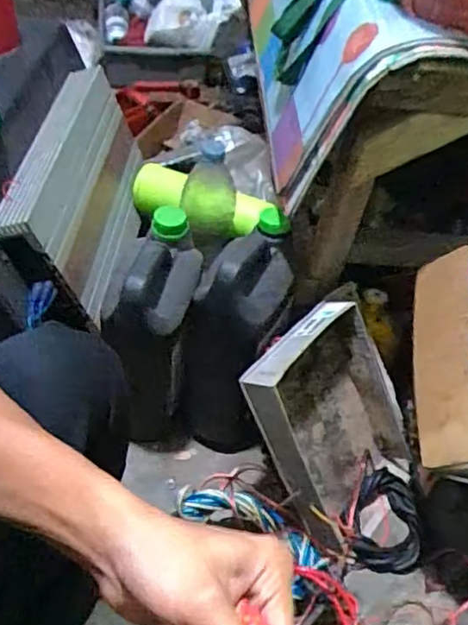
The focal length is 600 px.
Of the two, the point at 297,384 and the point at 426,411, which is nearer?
the point at 426,411

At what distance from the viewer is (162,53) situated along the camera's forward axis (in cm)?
168.3

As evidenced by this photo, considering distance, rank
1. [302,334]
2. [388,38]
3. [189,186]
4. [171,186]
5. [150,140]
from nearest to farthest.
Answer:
[388,38]
[302,334]
[189,186]
[171,186]
[150,140]

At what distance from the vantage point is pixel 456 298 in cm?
73.2

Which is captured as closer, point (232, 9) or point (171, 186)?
point (171, 186)

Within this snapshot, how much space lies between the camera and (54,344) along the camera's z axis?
0.492 metres

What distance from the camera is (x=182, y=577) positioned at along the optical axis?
0.931ft

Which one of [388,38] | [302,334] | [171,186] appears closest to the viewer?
[388,38]

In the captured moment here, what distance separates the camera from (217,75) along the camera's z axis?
161.7 centimetres

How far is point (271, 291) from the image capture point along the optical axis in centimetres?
81.5

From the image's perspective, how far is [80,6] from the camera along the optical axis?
2317 mm

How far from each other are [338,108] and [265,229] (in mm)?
236

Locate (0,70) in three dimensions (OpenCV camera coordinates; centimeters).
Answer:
(-35.0, -36.2, 90.0)

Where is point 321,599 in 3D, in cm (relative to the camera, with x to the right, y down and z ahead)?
(10.8, 35.2, 73.4)

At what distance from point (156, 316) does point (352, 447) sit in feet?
1.209

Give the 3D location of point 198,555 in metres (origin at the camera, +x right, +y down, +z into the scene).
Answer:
(-0.017, 0.119, 0.292)

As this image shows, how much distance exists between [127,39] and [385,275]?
119.3 cm

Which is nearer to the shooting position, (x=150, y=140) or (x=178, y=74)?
(x=150, y=140)

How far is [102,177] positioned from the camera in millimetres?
1061

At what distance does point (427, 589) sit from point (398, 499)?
0.418 feet

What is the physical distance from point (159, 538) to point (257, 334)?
1.692 feet

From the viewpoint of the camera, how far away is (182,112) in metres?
1.534

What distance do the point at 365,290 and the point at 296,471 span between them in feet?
0.971
